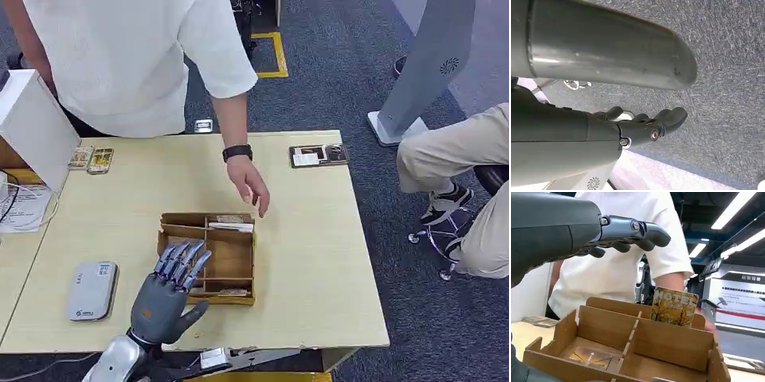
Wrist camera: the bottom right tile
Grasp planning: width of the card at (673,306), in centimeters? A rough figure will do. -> Approximately 5 centimetres
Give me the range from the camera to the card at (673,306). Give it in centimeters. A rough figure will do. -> Approximately 22 centimetres
